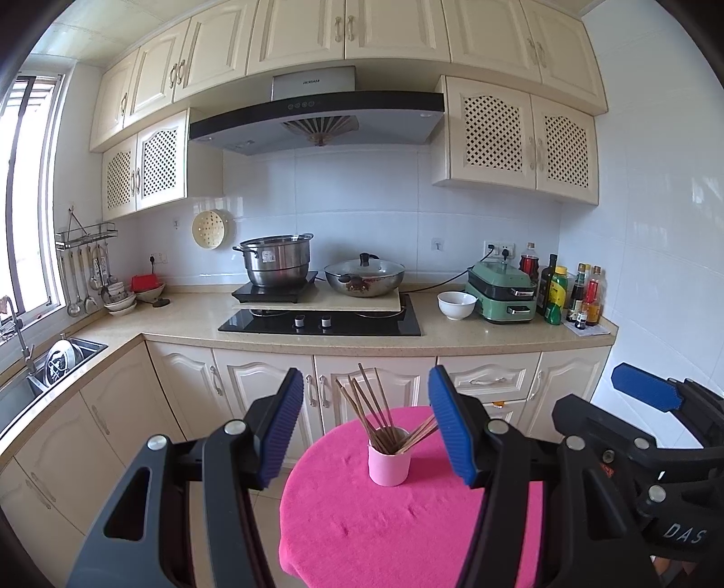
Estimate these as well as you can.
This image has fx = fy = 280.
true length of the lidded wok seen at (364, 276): 29.8 cm
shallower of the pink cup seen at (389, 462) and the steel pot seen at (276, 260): the pink cup
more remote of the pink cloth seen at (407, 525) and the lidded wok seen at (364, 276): the lidded wok
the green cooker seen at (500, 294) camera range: 93.3 cm
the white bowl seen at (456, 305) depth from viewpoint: 97.9 cm
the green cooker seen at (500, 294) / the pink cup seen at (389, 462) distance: 74.1 cm
